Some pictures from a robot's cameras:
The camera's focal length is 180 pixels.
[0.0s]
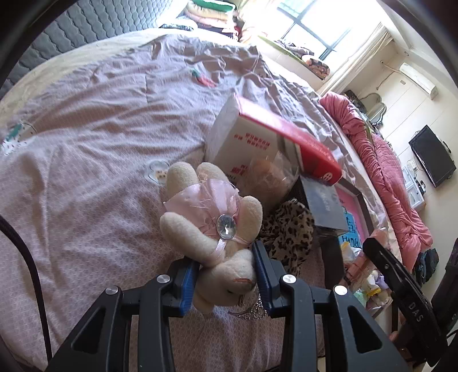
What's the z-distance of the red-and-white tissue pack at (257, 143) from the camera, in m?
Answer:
0.168
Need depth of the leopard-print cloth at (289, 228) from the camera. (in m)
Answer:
0.146
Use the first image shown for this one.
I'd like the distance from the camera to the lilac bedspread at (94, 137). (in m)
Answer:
0.144
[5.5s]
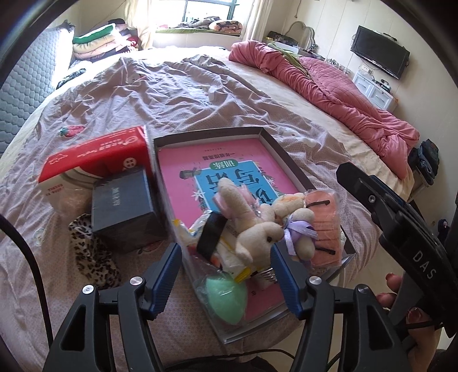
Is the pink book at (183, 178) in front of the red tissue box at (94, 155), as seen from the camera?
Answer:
no
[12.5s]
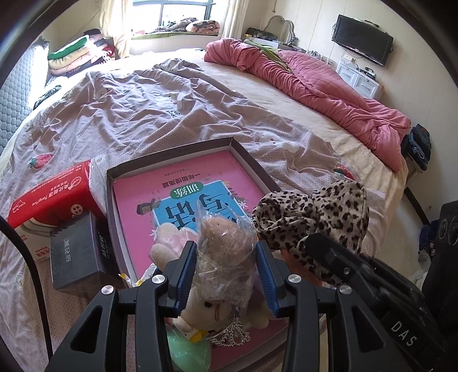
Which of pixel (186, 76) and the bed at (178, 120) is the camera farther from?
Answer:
pixel (186, 76)
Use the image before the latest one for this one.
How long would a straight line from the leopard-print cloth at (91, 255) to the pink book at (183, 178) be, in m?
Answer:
0.171
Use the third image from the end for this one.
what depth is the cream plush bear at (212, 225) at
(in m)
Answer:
0.102
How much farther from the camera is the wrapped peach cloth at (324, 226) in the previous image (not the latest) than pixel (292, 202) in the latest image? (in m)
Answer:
0.033
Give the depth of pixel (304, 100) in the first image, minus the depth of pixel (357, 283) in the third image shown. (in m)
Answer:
0.556
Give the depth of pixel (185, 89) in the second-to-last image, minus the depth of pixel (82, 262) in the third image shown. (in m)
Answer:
0.360
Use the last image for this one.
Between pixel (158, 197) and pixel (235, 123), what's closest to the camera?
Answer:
pixel (158, 197)
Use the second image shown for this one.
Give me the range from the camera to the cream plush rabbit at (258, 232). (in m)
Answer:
0.142
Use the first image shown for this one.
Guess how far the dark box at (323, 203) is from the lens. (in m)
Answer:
0.180
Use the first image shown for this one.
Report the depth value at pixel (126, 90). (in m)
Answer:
0.198
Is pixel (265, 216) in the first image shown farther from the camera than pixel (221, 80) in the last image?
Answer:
no
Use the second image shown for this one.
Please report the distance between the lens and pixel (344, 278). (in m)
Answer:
0.224
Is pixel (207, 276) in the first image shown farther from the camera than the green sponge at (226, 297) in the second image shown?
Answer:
no
